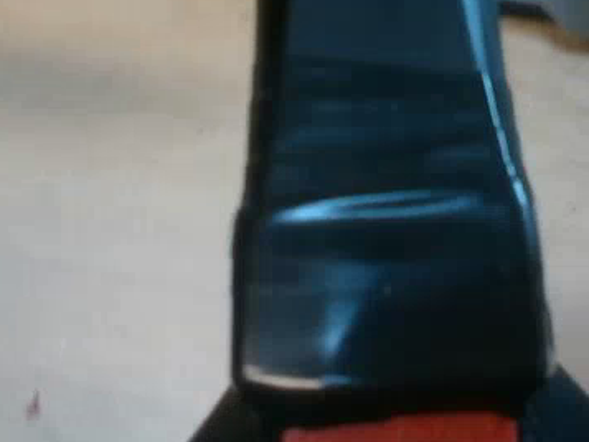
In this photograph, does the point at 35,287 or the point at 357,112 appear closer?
the point at 357,112

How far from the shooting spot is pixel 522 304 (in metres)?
0.079

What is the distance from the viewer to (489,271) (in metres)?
0.080

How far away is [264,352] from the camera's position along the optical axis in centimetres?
8.1

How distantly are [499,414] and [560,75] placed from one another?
0.204 meters

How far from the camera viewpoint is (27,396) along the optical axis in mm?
257

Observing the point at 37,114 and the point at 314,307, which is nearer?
the point at 314,307

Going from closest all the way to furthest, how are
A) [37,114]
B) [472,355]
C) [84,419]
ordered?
[472,355] → [84,419] → [37,114]

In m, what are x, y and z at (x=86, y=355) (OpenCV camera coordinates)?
(-0.051, 0.033, 0.258)

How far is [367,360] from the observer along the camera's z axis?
0.262ft

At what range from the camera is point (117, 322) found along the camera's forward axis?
260 millimetres

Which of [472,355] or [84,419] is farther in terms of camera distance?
[84,419]

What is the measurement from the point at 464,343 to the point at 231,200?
0.623 ft

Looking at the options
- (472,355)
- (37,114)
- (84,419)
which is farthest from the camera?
(37,114)

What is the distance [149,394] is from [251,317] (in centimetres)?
17.9

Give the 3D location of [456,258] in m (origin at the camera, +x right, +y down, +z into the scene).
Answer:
(0.013, 0.003, 0.080)

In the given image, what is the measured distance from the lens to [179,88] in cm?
27.6

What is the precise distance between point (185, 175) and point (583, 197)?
0.104m

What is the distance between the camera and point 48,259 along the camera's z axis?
26.6 cm

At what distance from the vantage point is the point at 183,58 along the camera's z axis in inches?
10.96

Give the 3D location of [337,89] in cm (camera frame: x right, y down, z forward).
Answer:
(0.4, -1.1, 8.4)

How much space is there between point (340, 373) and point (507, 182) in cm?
2.0
